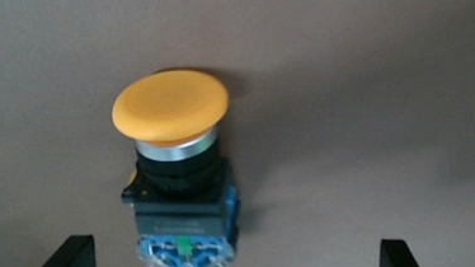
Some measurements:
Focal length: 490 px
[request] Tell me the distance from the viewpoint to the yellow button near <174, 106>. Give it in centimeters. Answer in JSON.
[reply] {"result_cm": 16.5}
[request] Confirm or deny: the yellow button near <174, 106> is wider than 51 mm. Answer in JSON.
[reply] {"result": false}
